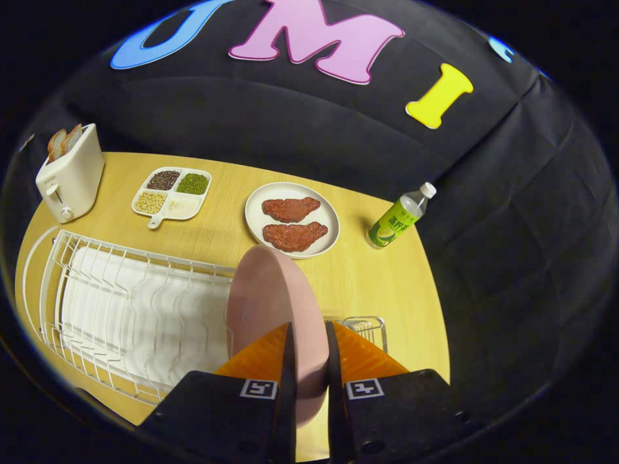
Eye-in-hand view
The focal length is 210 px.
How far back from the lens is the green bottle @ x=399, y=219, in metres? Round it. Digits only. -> 0.41
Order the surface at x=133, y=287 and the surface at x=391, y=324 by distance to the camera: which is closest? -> surface at x=133, y=287
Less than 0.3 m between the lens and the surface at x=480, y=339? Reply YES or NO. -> NO
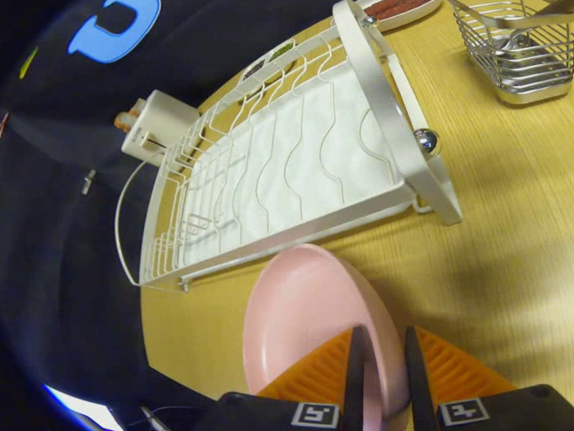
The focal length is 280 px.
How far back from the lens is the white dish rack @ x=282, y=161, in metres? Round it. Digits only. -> 0.31
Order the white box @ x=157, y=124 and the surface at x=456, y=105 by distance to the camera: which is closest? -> surface at x=456, y=105
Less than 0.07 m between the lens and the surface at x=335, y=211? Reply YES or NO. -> NO
